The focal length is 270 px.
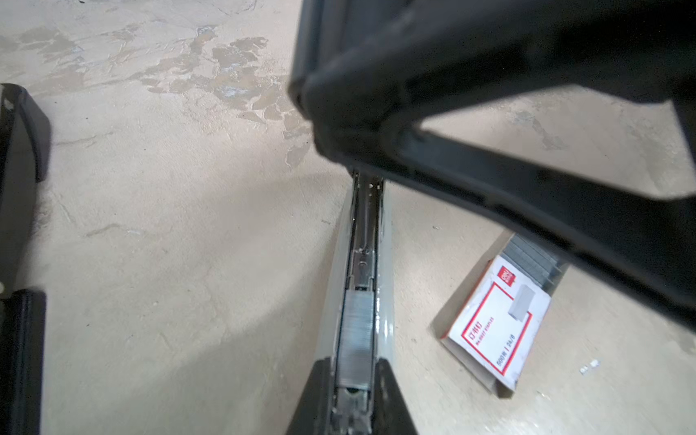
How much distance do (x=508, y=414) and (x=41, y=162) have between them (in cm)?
31.9

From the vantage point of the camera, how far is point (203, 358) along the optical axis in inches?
5.57

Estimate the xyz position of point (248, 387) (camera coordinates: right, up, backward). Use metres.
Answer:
(-0.050, -0.080, -0.138)

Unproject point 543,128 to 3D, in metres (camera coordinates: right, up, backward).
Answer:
(0.200, 0.085, -0.278)

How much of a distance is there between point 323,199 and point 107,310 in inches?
5.34

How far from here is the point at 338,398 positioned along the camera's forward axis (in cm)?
7.3

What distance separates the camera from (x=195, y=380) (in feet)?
0.448

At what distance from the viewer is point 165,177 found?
0.633 feet

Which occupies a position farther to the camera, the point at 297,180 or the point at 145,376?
the point at 297,180

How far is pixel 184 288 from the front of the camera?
158 mm

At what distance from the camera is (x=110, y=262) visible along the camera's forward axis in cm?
16.0

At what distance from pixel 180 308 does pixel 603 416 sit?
0.791 ft

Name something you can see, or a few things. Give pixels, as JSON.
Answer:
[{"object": "pale-sided stapler", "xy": [383, 321]}]

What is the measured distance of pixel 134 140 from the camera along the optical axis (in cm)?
20.6

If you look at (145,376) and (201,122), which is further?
(201,122)

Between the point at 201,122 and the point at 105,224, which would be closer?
the point at 105,224

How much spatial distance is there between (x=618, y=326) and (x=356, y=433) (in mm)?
212

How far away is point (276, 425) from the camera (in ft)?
0.430
